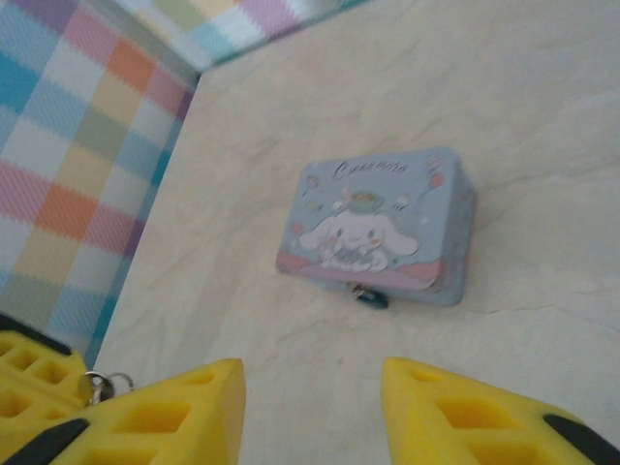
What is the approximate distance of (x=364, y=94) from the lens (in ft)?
1.73

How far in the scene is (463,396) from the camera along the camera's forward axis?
0.07 metres

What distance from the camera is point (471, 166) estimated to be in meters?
0.39

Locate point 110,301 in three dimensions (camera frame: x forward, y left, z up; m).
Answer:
(0.791, 0.407, -0.142)

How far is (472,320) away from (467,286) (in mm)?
31

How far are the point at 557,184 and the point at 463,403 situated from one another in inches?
13.33

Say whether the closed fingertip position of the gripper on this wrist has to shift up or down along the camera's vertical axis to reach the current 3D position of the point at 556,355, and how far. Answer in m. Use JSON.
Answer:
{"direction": "down", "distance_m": 0.059}

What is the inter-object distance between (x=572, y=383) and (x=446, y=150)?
205 millimetres

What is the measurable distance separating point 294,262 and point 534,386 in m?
0.23

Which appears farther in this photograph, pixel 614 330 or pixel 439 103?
pixel 439 103

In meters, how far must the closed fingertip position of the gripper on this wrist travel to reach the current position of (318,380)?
0.34

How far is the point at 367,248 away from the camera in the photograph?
344 mm

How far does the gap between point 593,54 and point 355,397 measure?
40.3 cm

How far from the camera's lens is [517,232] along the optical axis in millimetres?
343

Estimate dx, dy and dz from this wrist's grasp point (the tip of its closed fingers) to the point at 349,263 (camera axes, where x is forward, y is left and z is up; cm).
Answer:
(25.7, -3.9, 0.7)

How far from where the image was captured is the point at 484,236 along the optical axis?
35.8 centimetres

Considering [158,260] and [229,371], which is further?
[158,260]

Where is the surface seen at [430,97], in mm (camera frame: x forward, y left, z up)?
(458, -151, 165)

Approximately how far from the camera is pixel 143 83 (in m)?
0.85

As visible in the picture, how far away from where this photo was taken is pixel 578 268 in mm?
305

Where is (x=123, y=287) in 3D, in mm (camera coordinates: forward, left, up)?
(732, 351, -103)

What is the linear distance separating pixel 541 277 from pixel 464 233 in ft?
0.23

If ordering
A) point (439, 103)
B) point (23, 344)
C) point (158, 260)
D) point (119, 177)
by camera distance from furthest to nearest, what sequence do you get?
1. point (119, 177)
2. point (158, 260)
3. point (439, 103)
4. point (23, 344)

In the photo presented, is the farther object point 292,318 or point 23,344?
point 292,318

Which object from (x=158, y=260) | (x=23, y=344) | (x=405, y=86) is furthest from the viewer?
(x=158, y=260)

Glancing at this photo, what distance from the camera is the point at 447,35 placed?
1.563ft

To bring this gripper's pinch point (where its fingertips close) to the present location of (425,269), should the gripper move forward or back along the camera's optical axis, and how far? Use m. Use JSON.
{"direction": "forward", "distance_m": 0.211}
